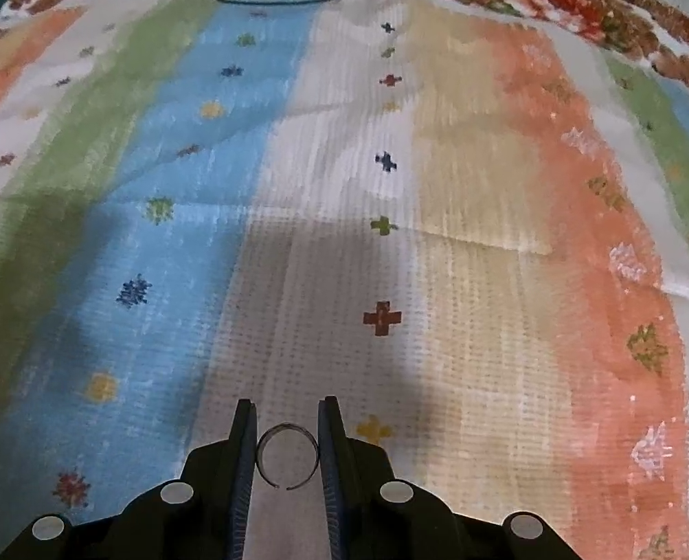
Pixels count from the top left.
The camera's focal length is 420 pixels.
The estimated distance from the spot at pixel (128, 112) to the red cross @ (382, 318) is 10.7 inches.
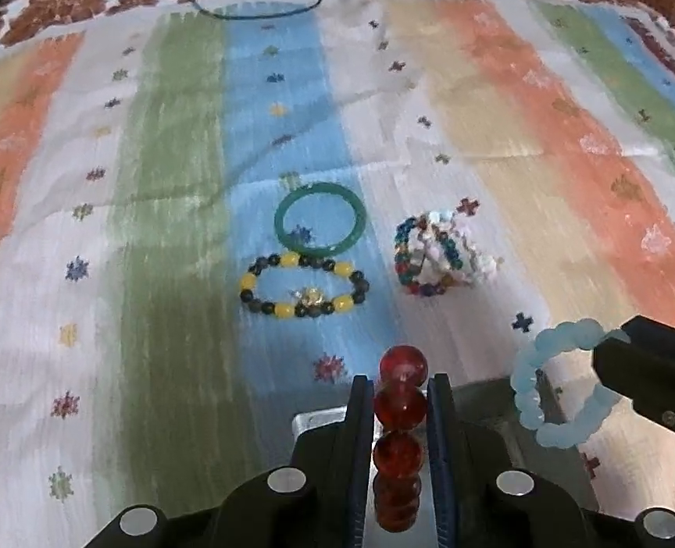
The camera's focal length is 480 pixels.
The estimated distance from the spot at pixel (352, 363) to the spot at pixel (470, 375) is 3.1 inches.
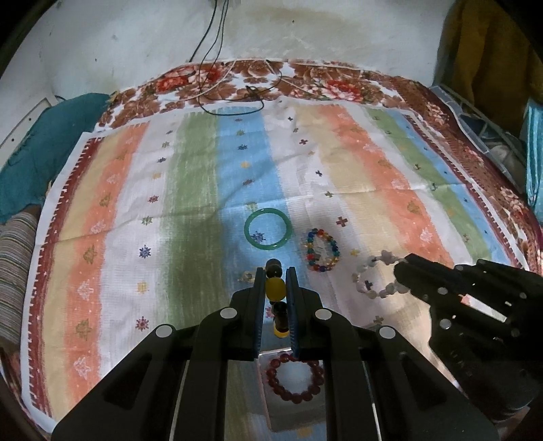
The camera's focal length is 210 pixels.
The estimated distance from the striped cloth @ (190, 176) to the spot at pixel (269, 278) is 13.2 inches.
